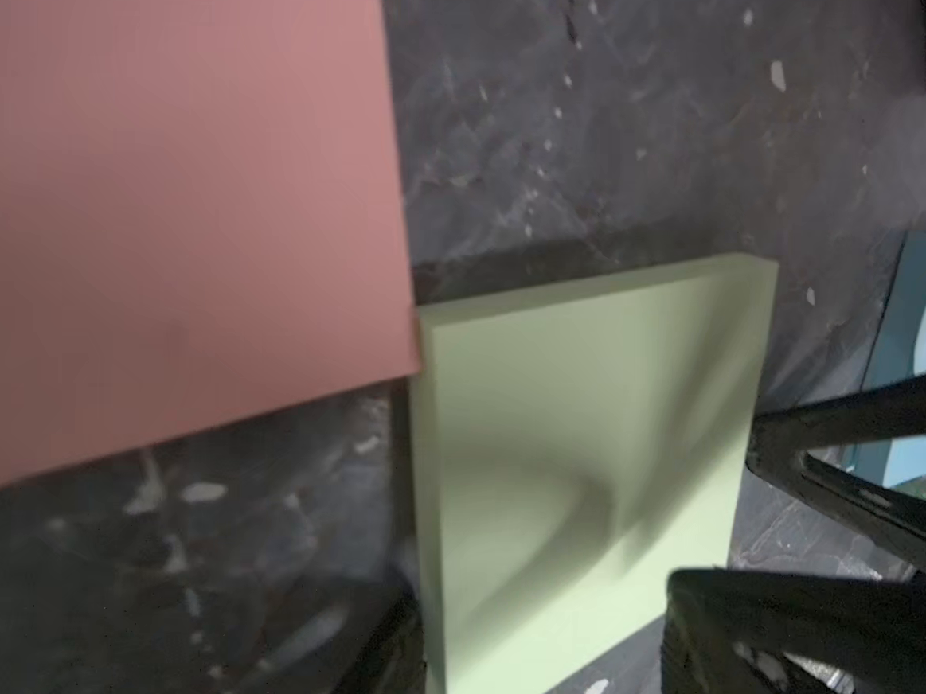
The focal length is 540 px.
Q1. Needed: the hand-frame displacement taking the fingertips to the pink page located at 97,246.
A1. 1.8 inches to the left, then 2.8 inches up, then 0.4 inches back

